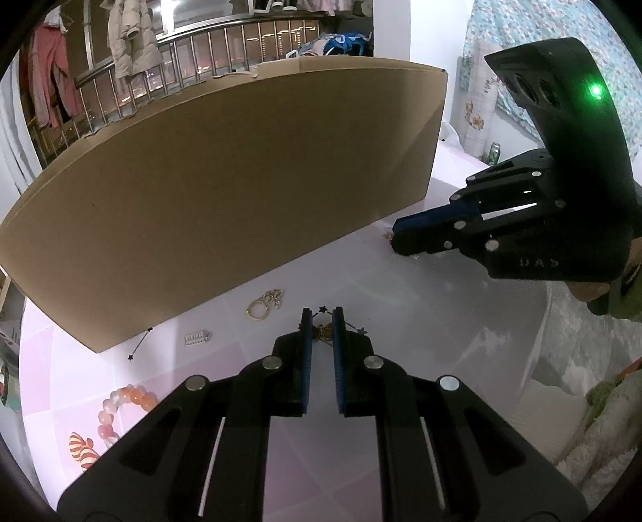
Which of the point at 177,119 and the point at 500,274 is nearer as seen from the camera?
the point at 177,119

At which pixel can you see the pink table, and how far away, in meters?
(421, 321), 0.127 meters

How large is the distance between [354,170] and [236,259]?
0.08 m

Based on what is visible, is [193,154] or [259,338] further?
[259,338]

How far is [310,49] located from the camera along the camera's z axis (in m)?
1.25

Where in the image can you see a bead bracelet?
[124, 398]

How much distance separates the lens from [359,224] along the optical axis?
173mm

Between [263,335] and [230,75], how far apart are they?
11.01 inches

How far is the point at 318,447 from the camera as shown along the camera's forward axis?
87mm

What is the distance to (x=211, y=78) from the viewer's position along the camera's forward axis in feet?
0.68

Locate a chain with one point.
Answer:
(263,307)

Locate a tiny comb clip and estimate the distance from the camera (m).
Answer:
[197,338], 0.125 m

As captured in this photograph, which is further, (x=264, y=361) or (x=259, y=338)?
(x=259, y=338)

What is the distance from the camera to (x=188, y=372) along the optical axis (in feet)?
0.36

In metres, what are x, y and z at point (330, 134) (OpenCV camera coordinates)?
(0.004, -0.059, 0.110)

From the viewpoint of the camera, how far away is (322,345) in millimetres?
122

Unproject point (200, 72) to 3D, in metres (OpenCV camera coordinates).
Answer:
(-1.021, -1.534, 1.439)

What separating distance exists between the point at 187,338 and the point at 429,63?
1500mm

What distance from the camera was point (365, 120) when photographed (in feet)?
0.37

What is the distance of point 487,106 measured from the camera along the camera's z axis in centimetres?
96.1

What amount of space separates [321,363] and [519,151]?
64.83 inches

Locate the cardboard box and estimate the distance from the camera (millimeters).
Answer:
(225,189), 101 millimeters
